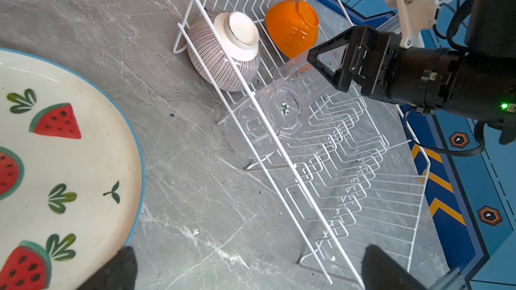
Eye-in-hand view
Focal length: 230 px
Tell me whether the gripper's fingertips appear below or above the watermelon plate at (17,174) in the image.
Below
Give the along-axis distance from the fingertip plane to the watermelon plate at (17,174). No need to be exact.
8 centimeters
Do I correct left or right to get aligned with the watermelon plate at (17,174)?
Left
